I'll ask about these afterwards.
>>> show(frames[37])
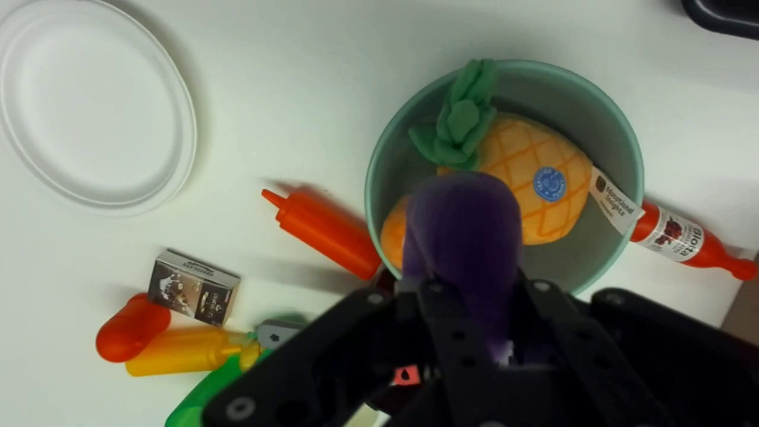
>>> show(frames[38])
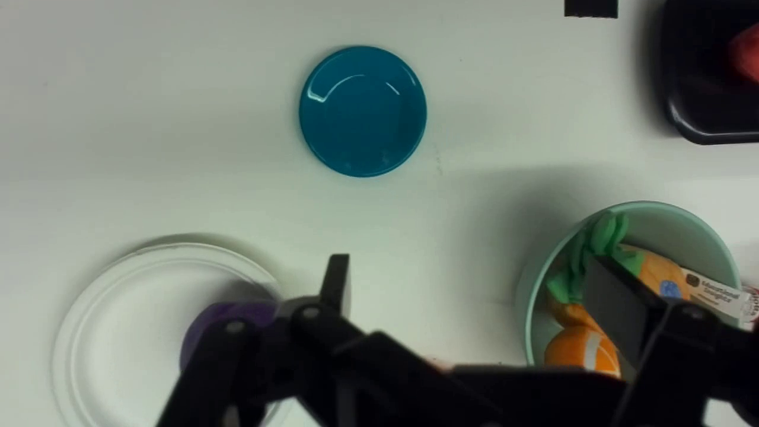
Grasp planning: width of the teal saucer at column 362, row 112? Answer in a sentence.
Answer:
My estimate is 0.101 m.
